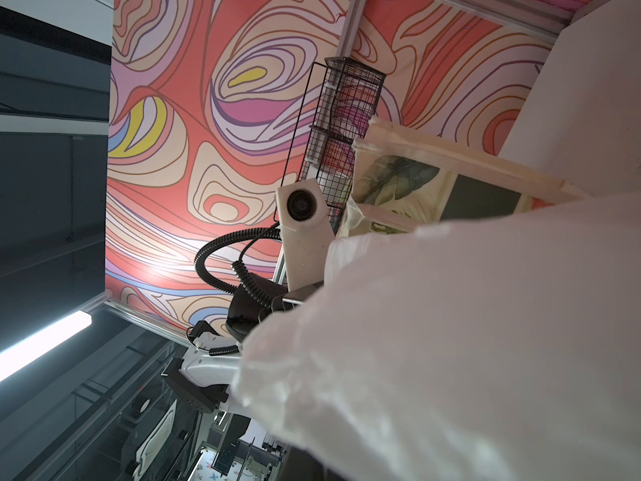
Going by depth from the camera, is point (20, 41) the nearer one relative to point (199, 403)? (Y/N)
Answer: N
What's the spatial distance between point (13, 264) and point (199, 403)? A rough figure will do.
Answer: approximately 2.92 m
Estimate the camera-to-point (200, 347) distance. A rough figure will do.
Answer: approximately 0.41 m
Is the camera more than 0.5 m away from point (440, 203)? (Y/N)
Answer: N
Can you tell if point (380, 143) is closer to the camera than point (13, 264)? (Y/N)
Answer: Y
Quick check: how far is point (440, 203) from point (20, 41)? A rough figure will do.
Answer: approximately 2.89 m
